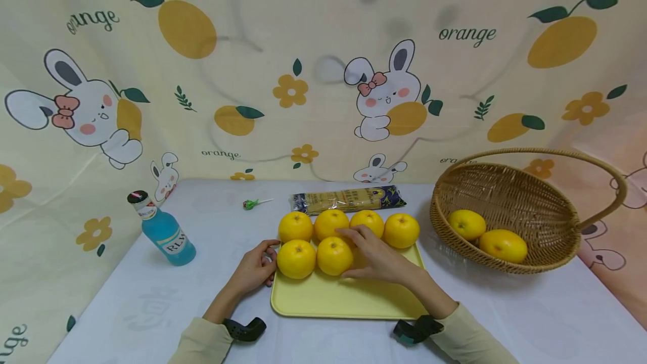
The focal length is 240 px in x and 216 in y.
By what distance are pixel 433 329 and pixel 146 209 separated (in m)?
0.504

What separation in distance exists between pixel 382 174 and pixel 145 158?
587 millimetres

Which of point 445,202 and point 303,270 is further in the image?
point 445,202

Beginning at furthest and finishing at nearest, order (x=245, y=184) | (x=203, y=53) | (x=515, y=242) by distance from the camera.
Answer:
(x=245, y=184) > (x=515, y=242) > (x=203, y=53)

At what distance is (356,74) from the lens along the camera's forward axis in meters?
0.450

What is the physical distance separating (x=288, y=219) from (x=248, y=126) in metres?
0.245

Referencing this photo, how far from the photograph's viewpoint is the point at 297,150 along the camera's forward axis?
2.011 feet

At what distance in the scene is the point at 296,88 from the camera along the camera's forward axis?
1.558 feet

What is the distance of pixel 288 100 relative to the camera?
19.52 inches

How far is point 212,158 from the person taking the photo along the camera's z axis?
643 mm

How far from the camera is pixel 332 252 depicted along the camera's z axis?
0.442 m

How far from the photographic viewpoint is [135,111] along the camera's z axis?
49.3cm

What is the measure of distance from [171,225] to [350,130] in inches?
16.75

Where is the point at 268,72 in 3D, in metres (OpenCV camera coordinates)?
(-0.091, -0.226, 0.449)

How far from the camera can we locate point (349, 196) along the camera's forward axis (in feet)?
2.074

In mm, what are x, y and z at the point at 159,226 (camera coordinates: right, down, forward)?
(-289, 90, 442)

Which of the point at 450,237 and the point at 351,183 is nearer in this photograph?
the point at 450,237

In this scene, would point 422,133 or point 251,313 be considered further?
point 422,133

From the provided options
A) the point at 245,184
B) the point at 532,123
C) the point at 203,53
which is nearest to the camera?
the point at 203,53

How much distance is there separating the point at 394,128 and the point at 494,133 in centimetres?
23.8

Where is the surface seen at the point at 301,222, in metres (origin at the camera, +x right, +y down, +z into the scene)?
(-0.034, 0.093, 0.504)

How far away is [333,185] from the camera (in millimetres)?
689

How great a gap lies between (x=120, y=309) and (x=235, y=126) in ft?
1.470
